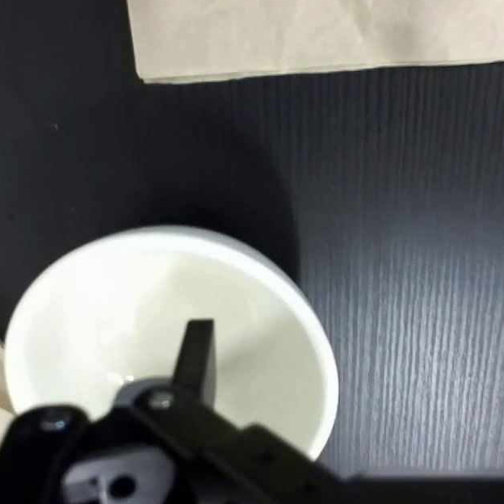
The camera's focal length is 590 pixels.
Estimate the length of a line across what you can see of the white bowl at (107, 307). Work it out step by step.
Real size ≈ 11.7 cm
Edge pixels: (17, 305), (332, 355)
Size in pixels = √((332 − 17)² + (355 − 305)²) = 319 px
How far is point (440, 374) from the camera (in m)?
0.29
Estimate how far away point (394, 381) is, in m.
0.29
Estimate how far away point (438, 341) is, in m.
0.28
